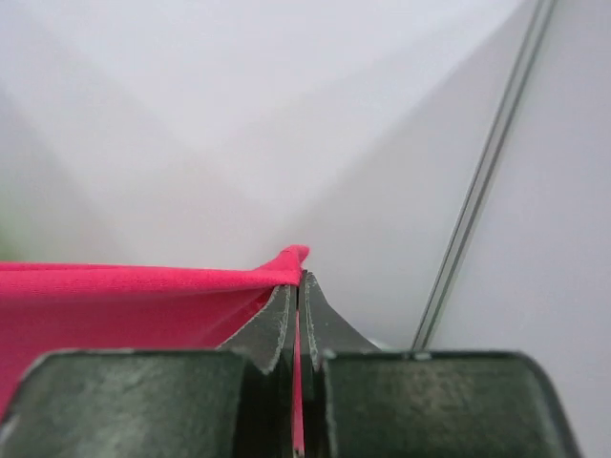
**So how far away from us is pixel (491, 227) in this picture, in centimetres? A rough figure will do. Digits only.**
68

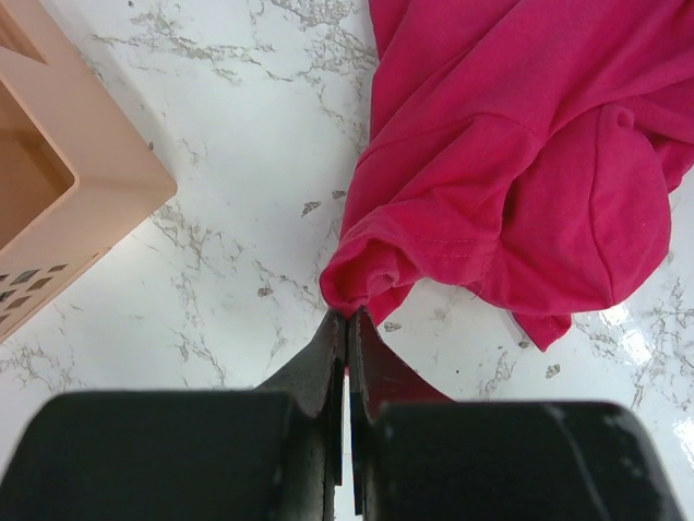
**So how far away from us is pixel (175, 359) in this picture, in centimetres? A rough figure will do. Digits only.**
30

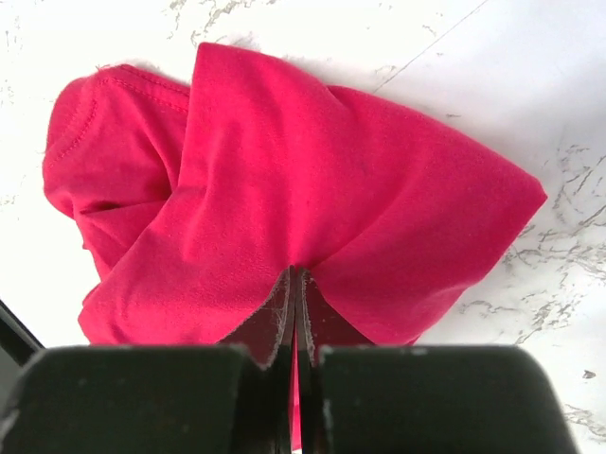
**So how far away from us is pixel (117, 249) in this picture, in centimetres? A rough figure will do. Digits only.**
18

